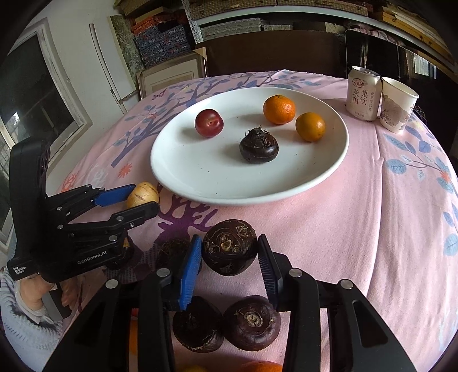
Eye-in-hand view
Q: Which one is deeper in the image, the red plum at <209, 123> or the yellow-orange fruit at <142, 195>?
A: the red plum
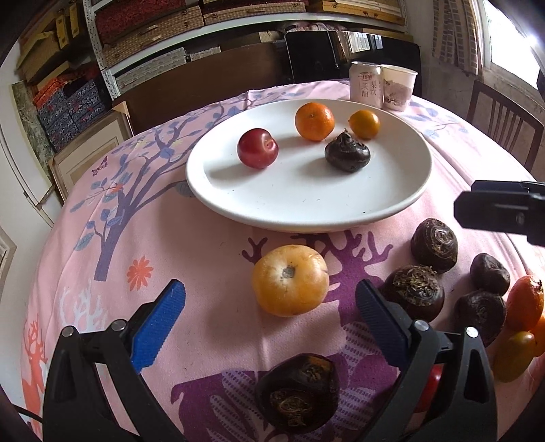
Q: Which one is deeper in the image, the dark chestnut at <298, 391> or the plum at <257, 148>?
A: the plum
